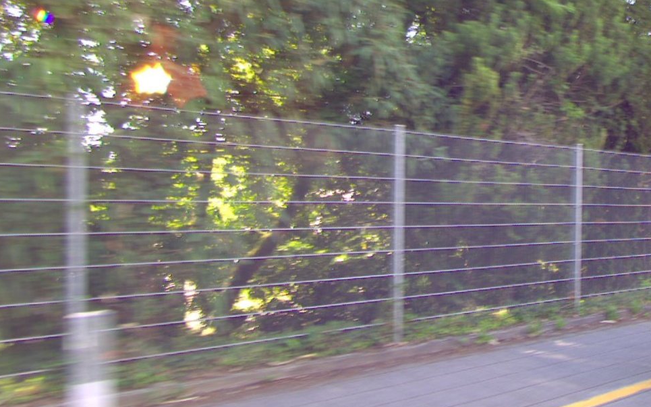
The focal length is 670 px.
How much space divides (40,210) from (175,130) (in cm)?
109

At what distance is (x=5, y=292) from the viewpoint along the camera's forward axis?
4588mm

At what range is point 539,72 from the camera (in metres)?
7.78

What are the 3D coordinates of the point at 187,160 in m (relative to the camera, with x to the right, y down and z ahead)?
(-0.99, -0.30, 5.18)

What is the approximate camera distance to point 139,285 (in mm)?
5194

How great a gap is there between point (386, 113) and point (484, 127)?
1003 mm

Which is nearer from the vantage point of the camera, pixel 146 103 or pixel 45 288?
pixel 45 288

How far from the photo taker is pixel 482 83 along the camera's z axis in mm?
6416

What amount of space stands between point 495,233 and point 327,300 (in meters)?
4.34

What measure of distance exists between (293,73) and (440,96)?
170 centimetres

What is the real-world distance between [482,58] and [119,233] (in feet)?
12.1

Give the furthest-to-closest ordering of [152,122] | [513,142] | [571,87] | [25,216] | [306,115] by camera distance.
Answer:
1. [571,87]
2. [513,142]
3. [306,115]
4. [152,122]
5. [25,216]

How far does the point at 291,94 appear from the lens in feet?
17.9

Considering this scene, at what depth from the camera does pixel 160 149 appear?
17.2 feet

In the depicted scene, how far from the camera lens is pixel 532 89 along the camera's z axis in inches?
286

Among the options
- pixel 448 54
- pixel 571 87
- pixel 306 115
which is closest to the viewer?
pixel 306 115

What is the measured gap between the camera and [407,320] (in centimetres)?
1245

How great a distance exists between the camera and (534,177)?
701 cm

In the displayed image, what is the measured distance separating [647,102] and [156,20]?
6956mm

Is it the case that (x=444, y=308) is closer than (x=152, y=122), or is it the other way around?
(x=152, y=122)

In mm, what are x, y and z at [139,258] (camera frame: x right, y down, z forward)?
(-1284, 378, 5060)

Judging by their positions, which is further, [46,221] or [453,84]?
[453,84]

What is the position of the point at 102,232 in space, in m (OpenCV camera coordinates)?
(-1.52, 0.20, 5.04)
